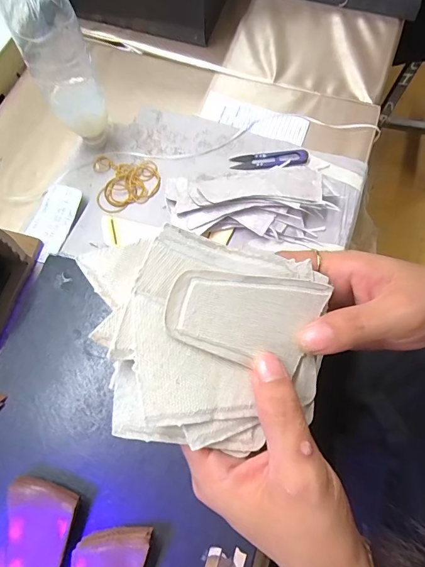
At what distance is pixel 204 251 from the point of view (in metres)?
0.18

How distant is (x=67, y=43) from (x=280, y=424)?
0.40 metres

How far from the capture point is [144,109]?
53.5cm

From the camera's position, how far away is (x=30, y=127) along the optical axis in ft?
1.75

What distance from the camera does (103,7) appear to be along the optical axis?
1.878 ft

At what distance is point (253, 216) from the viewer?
45.0cm

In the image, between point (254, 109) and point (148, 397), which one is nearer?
point (148, 397)

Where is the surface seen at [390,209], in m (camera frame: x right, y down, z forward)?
(0.608, -0.255, 1.276)

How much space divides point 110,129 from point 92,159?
5.7 centimetres

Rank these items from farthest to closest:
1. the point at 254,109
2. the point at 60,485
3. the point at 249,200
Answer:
the point at 254,109 > the point at 249,200 > the point at 60,485

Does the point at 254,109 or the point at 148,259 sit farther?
the point at 254,109

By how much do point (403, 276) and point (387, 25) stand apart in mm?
601

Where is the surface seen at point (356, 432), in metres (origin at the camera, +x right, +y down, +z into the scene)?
(0.163, 0.170, 0.424)

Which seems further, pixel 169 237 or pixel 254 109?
pixel 254 109

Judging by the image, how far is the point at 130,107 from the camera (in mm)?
537

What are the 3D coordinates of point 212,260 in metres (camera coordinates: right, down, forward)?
(0.000, -0.011, 0.184)

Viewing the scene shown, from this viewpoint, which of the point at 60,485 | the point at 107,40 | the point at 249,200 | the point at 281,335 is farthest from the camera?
the point at 107,40

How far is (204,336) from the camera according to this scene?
172mm

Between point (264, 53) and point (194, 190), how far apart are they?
0.29 meters

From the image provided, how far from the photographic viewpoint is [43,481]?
349 mm

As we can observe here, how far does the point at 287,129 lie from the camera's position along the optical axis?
20.20 inches

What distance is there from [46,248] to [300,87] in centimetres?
42.9

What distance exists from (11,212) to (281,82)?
0.43m
